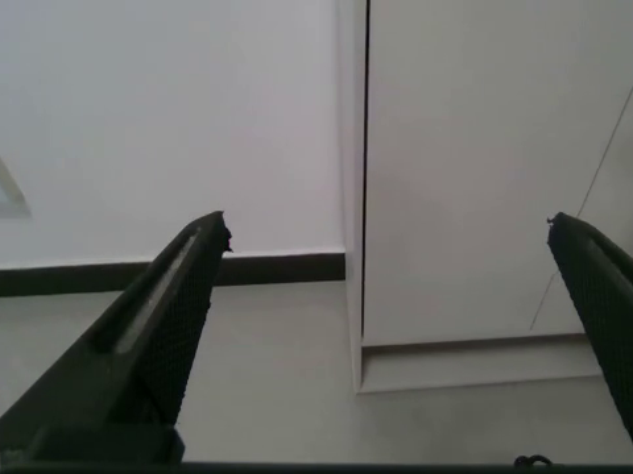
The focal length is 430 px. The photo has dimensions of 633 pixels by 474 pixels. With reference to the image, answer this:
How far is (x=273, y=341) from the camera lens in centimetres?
69.4

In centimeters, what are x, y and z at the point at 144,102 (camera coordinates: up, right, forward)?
(18.1, -23.0, 60.2)

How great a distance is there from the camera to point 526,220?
17.08 inches

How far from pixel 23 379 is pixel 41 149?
0.35 meters

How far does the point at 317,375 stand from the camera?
2.132ft

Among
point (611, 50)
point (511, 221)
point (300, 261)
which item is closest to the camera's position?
point (611, 50)

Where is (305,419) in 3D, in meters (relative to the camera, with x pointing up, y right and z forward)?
(-0.258, -0.015, 0.605)

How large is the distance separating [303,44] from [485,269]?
363 millimetres

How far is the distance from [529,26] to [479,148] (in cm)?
10.4

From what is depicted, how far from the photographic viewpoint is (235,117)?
614 millimetres

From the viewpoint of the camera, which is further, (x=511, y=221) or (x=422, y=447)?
(x=422, y=447)

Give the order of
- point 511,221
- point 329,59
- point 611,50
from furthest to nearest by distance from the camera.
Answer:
1. point 329,59
2. point 511,221
3. point 611,50

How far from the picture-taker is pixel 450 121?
1.187 feet

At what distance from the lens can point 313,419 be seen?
604 mm

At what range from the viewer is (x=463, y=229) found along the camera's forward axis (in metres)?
0.44

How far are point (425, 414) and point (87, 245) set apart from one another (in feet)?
1.95

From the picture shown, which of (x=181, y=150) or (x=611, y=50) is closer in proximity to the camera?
(x=611, y=50)

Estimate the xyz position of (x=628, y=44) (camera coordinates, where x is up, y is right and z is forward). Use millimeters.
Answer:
(156, 251, 324)

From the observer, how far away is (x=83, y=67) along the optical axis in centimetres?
57.8

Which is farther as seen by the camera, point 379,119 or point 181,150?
point 181,150

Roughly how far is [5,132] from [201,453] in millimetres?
511

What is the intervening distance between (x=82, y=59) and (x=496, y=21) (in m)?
0.51

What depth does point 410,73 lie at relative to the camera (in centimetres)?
33.6
